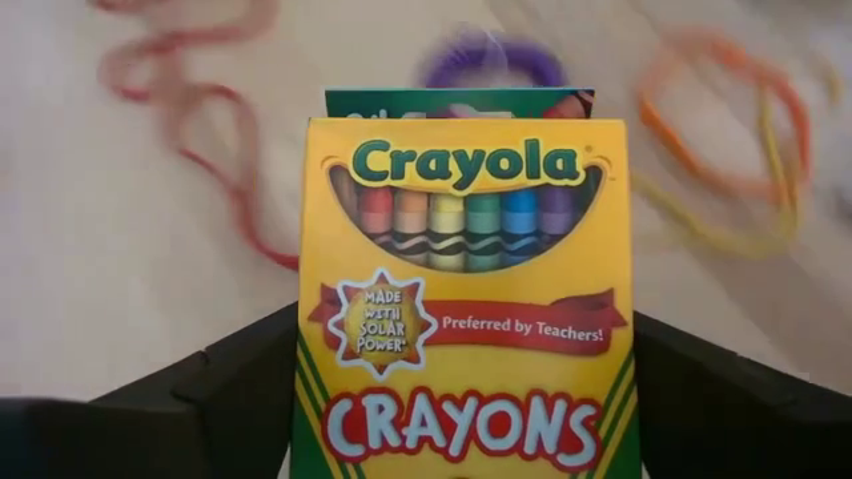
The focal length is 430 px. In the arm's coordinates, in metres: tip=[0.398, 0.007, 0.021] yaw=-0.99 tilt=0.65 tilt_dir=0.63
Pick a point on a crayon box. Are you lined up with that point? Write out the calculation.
Crayon box: pixel (466, 293)
Where the gripper would land if lowered straight down: (464, 316)
Offset right in the image ≈ -0.001 m
Offset up in the image ≈ 0.001 m
Image right, in the arm's axes = (cos(yaw), sin(yaw)) = (cos(-0.99), sin(-0.99)) = (0.549, -0.836)
Image up, in the arm's axes = (-sin(yaw), cos(yaw)) = (0.836, 0.549)
Move = offset right * image right + offset up * image up = -0.001 * (0.549, -0.836) + 0.001 * (0.836, 0.549) = (0.000, 0.001) m
Goal = tip + move = (0.398, 0.007) + (0.000, 0.001) = (0.398, 0.008) m
Distance to move = sqrt(0.000^2 + 0.001^2) = 0.001 m
Lined up (within 0.02 m)? 0.001 < 0.02, so yes
